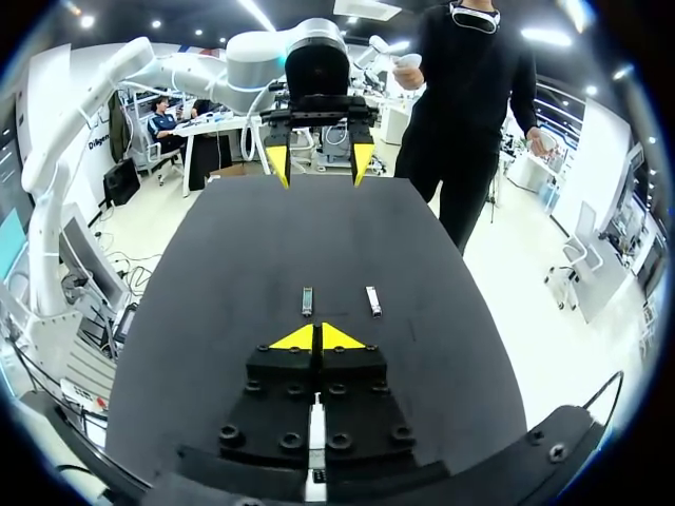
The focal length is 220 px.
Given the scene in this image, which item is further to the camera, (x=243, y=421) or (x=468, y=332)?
(x=468, y=332)

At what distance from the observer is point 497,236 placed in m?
1.818

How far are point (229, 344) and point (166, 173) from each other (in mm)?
3470

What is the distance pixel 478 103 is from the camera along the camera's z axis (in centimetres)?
47.8

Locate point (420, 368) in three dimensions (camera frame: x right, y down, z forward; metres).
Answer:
(0.137, 0.176, 0.264)

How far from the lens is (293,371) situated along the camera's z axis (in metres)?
0.072

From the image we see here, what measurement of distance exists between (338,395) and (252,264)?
0.372 meters

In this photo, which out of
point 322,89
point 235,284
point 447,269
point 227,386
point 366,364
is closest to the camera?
point 366,364

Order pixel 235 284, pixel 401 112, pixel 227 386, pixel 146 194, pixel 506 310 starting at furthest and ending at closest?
1. pixel 401 112
2. pixel 146 194
3. pixel 506 310
4. pixel 235 284
5. pixel 227 386

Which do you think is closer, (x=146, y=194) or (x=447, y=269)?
(x=447, y=269)

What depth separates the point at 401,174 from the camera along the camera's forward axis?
2.803ft

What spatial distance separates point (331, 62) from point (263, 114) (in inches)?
3.91

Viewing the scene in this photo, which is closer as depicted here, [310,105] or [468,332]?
[310,105]

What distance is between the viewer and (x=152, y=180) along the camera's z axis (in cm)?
247.8

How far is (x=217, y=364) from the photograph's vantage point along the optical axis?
26.0cm

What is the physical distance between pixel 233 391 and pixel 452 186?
0.879 m

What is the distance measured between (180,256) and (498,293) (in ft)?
6.212

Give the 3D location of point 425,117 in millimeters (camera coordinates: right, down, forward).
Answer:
(360, -461, 644)

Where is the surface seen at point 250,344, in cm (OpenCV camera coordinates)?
(-10.9, 14.3, 29.1)

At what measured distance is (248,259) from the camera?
413mm

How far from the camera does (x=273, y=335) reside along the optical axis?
0.995ft

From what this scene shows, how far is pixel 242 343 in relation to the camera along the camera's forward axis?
0.290 m

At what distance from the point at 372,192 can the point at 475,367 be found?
0.506 m
